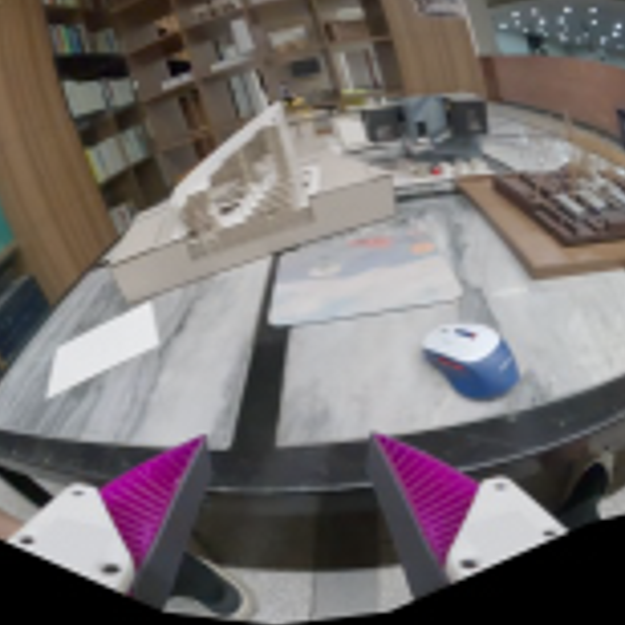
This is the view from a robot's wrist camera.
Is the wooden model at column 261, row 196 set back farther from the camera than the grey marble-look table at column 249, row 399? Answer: Yep
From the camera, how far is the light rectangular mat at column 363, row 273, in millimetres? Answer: Somewhere near 516 mm.
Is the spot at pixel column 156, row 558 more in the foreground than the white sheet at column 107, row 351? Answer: Yep
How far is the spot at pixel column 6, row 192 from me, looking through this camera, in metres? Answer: The camera is 1.081 m from the spot at pixel column 6, row 192.
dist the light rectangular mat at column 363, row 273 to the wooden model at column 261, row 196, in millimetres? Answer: roughly 223 mm
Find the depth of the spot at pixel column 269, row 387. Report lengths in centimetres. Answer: The spot at pixel column 269, row 387 sits about 37.1 cm away.
